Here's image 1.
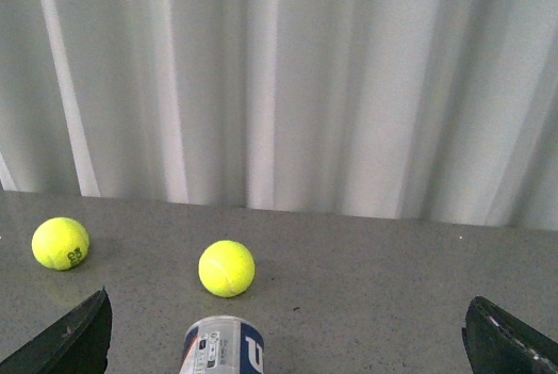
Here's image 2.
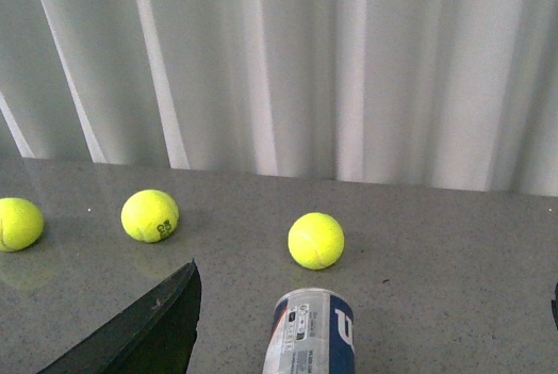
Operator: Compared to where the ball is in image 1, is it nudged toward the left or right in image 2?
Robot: Right
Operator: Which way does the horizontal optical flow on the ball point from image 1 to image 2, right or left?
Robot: Right
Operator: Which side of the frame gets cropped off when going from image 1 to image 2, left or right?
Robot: Right
